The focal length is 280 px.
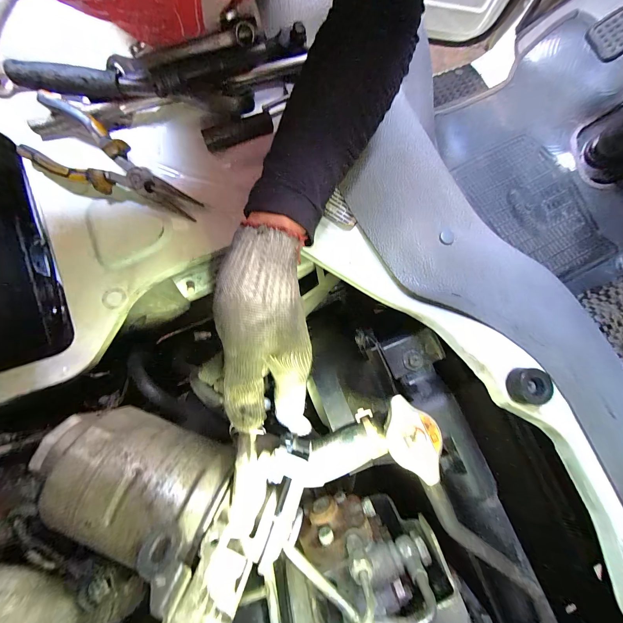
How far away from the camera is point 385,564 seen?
234 millimetres

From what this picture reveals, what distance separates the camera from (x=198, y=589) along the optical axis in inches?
5.80

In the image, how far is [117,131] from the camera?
0.317m

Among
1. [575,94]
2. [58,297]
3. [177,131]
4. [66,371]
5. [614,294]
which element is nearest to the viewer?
[66,371]

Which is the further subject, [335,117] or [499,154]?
[499,154]

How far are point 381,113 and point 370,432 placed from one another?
29.2cm

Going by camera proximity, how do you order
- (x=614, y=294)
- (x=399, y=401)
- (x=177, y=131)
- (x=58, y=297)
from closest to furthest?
(x=399, y=401) < (x=177, y=131) < (x=58, y=297) < (x=614, y=294)

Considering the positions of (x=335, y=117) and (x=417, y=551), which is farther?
(x=335, y=117)

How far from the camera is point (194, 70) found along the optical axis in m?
0.312

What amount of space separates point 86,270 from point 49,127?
0.533 feet

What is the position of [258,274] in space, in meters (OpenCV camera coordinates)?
(-0.034, -0.024, 0.178)

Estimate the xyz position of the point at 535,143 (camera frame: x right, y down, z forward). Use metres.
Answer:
(0.468, -0.351, 0.583)

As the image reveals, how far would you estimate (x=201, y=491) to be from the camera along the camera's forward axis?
179mm

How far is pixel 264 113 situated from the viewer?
1.020 ft

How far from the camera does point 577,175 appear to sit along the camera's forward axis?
1.811ft

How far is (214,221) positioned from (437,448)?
0.933 feet

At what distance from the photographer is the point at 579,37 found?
0.575 meters

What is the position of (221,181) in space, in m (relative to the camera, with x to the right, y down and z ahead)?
(-0.098, -0.142, 0.303)

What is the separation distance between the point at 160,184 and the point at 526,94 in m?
0.779

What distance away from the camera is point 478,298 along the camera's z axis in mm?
247

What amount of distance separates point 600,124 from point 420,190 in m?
0.551

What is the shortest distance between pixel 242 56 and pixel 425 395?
41.5 cm

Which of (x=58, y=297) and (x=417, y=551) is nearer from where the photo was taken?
(x=417, y=551)
